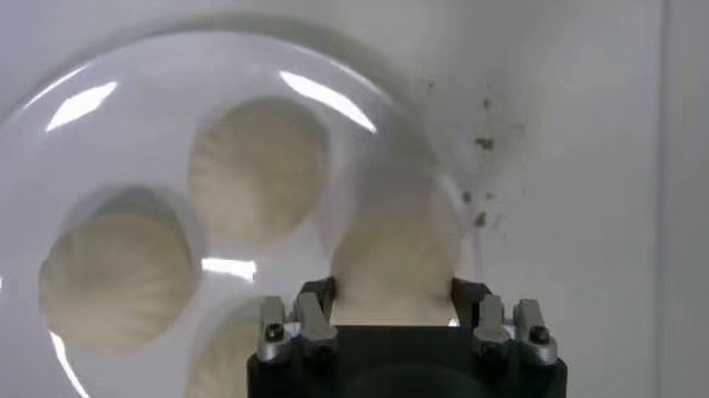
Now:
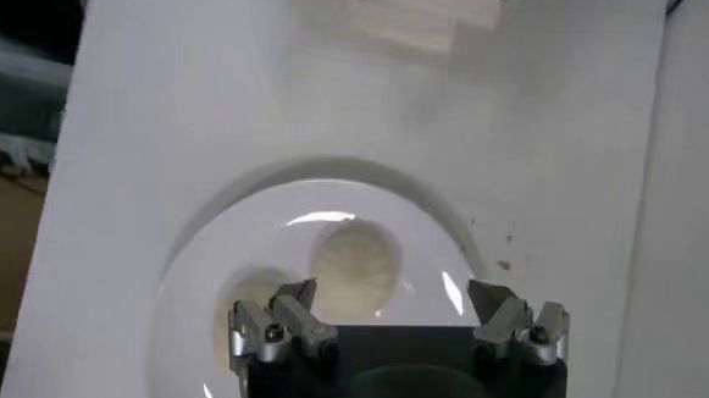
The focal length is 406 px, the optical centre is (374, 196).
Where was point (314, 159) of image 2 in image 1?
[177, 19]
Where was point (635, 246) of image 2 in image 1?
[663, 100]
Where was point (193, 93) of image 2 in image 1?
out of view
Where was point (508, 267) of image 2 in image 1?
[490, 147]
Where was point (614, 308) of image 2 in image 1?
[644, 189]
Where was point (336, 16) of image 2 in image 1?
out of view
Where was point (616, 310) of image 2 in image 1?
[648, 192]
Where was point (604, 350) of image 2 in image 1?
[638, 248]
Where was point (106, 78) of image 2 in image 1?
out of view
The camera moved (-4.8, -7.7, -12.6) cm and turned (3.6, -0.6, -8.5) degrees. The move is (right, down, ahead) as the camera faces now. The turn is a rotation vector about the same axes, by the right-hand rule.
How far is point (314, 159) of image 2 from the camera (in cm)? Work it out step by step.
In image 1: (177, 19)
Lens distortion: small
Without the rotation = (177, 19) rotated by (-3.6, 0.6, 8.5) degrees = (213, 24)
Disparity in y = 24 − 159 = -135 px
Pixels from centre = 24 − 196 = -172 px
Depth = (focal length × move down − pixels from centre × move ahead) ÷ disparity = (406 × (-7.7) − (-172) × (-12.6)) ÷ (-135) = (-3126.2 − 2167.2) ÷ (-135) = -5293.4 ÷ (-135) = 39.2 cm
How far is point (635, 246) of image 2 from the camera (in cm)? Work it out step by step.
In image 1: (663, 100)
Lens distortion: small
Without the rotation = (663, 100) rotated by (-3.6, 0.6, 8.5) degrees = (676, 170)
Disparity in y = 170 − 246 = -76 px
Pixels from centre = 170 − 196 = -26 px
Depth = (focal length × move down − pixels from centre × move ahead) ÷ disparity = (406 × (-7.7) − (-26) × (-12.6)) ÷ (-76) = (-3126.2 − 327.6) ÷ (-76) = -3453.8 ÷ (-76) = 45.4 cm
